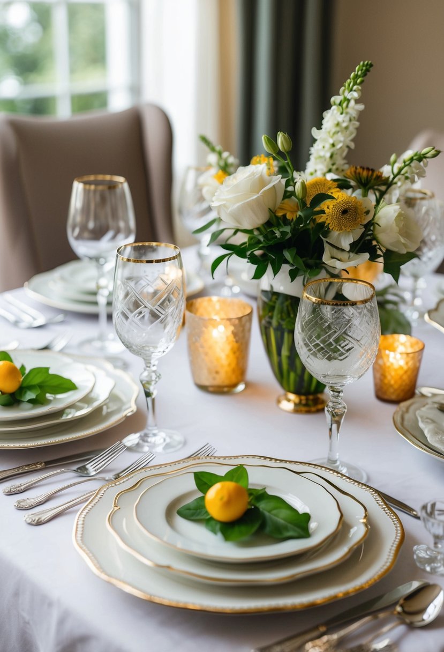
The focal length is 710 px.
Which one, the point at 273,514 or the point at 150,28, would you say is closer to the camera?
the point at 273,514

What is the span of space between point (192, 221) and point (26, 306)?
1.32 ft

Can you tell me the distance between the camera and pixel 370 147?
12.2 ft

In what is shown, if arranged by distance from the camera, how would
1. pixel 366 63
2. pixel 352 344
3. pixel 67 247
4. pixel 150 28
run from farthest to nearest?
pixel 150 28
pixel 67 247
pixel 366 63
pixel 352 344

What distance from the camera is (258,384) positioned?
109cm

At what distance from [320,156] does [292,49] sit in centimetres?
250

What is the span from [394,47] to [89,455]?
3.19 m

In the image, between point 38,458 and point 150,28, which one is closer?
point 38,458

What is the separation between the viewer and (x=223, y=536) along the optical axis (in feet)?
2.11

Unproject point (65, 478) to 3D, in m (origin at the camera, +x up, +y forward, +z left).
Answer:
(-0.18, 0.82, 0.18)

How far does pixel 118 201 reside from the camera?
125 centimetres

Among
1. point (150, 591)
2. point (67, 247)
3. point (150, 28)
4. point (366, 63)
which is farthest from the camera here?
point (150, 28)

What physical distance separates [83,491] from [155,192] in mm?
1478

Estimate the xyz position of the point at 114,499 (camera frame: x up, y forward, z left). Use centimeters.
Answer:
(-17, 71, 11)

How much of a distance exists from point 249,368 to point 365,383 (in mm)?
186

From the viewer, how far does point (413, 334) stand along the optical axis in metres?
1.30

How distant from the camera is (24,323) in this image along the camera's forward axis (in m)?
1.29

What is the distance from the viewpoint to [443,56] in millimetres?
3342

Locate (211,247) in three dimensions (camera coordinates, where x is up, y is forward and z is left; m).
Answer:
(0.19, 1.74, 0.02)

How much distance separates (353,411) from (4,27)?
2343 millimetres

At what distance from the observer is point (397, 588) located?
24.7 inches

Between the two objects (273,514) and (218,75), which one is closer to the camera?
(273,514)

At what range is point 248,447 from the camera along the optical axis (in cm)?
91
